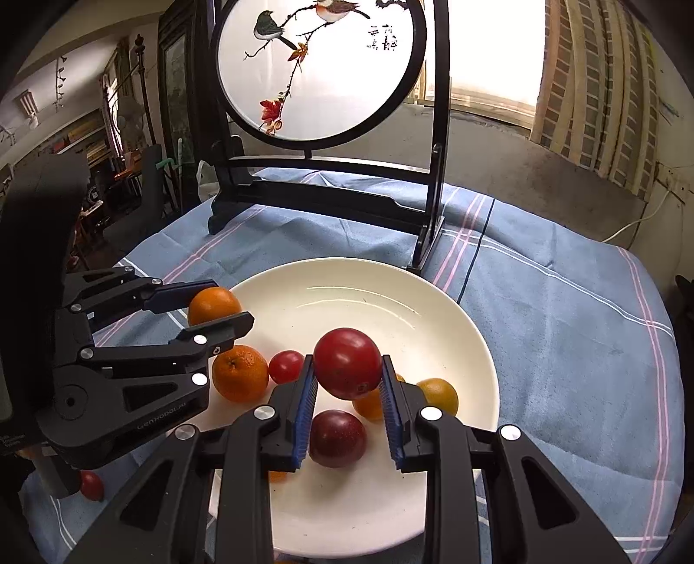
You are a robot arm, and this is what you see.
For the spot at x=335, y=65 and the spot at x=498, y=256, which is farther from the camera?
The spot at x=498, y=256

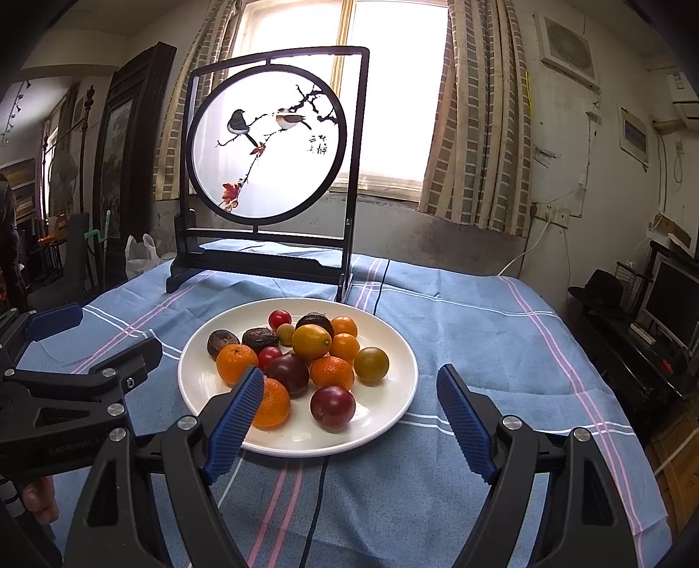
For the spot at x=476, y=341 and the spot at x=480, y=191, which is farther from the camera?
The spot at x=480, y=191

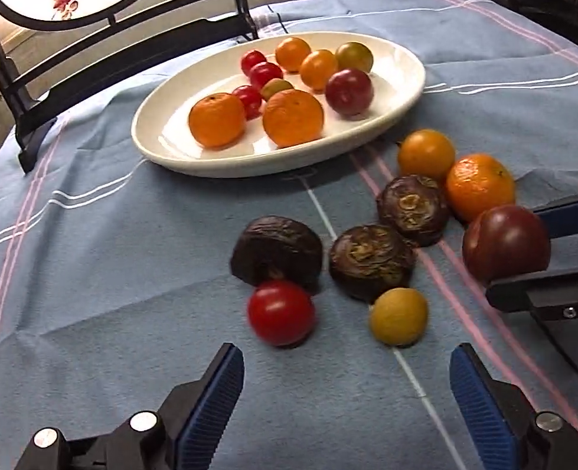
For the spot at x=451, y=316 and the spot at x=557, y=149, which is farther from the camera?
The spot at x=557, y=149

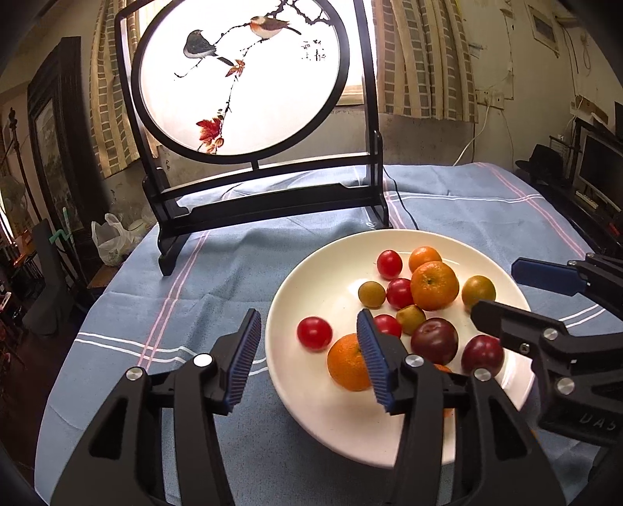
For the spot at x=280, y=347 and the spot at x=315, y=166, which is farther from the camera?
The spot at x=315, y=166

